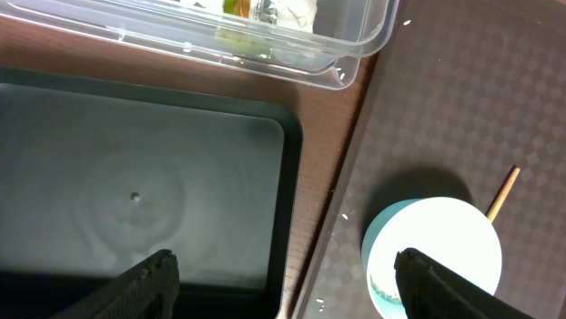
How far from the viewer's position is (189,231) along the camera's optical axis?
26.7cm

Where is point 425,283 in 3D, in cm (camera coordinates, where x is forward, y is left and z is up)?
(7.3, -3.5, -3.1)

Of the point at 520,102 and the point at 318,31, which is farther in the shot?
the point at 520,102

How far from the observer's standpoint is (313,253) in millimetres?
284

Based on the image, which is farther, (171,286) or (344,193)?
(344,193)

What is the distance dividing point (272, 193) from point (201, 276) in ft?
0.33

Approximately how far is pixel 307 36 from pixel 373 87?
12.8cm

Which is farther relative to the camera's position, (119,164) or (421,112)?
(421,112)

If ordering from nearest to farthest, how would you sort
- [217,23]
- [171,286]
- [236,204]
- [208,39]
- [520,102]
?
[171,286]
[217,23]
[208,39]
[236,204]
[520,102]

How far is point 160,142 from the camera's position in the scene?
10.19 inches

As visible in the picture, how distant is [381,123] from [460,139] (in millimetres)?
84

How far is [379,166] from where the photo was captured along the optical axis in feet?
0.93

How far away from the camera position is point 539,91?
29.4 cm

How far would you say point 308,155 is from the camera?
0.28 meters

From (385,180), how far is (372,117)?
0.06 meters

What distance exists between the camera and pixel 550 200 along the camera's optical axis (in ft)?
1.00

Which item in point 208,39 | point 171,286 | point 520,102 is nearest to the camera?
point 171,286

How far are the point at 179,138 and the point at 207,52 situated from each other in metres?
0.08

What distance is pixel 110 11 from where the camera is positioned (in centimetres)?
23.6

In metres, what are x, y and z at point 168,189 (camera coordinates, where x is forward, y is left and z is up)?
(0.262, 0.101, -0.026)

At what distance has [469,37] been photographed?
0.928ft

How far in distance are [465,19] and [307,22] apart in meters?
0.16

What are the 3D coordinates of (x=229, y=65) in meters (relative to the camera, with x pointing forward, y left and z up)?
(0.260, 0.047, 0.083)
